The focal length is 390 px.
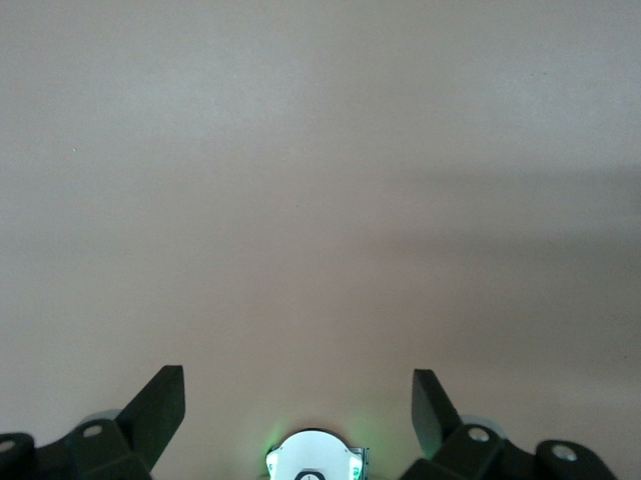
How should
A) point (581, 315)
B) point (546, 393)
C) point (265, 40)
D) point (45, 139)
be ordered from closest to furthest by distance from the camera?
point (265, 40)
point (45, 139)
point (581, 315)
point (546, 393)

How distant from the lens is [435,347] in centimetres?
69.6

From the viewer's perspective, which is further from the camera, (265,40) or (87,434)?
(265,40)

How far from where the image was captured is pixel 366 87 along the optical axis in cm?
57.7

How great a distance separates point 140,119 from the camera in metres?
0.604

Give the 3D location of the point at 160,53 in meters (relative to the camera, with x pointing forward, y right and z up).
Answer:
(0.575, -0.243, 0.286)

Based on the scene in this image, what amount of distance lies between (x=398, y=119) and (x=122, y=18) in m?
0.432

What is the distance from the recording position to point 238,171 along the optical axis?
0.621 metres

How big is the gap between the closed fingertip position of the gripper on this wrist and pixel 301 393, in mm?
614

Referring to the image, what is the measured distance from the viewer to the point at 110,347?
2.377 ft

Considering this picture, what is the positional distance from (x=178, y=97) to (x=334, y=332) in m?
0.465

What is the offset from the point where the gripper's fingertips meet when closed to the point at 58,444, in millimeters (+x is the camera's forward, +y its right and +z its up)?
(-58, -63, 7)

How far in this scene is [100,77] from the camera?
589mm

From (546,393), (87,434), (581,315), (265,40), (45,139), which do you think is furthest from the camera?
(546,393)

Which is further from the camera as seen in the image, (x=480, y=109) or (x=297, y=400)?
(x=297, y=400)

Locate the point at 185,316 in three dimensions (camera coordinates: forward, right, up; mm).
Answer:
(699, -249, -131)

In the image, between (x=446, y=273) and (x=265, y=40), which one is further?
(x=446, y=273)

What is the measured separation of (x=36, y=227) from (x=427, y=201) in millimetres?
662

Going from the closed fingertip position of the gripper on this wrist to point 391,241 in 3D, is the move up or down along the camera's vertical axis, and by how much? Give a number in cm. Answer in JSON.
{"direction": "up", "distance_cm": 6.7}

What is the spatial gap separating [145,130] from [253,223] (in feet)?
0.730

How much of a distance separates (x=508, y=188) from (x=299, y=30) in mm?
398

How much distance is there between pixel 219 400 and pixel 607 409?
73.1 centimetres

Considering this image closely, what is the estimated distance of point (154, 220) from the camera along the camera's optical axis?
25.59 inches

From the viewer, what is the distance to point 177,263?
0.670 m

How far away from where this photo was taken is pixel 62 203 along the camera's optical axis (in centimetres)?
64.8

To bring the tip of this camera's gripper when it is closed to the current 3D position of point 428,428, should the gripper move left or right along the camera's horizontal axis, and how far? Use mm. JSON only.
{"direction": "right", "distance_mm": 45}

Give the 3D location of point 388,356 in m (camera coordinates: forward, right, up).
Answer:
(0.705, 0.117, -0.204)
